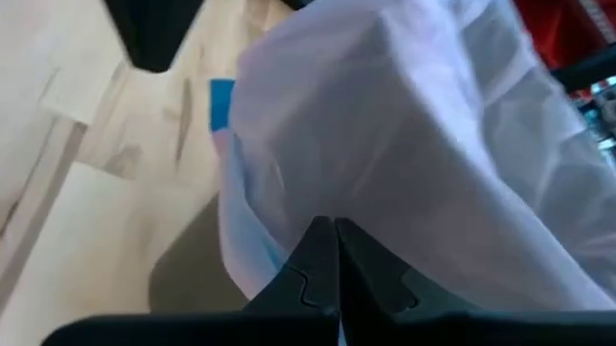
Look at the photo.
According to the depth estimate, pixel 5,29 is 259 millimeters from the camera.
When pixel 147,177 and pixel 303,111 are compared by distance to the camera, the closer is pixel 303,111.
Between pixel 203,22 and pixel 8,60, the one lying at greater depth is pixel 203,22.
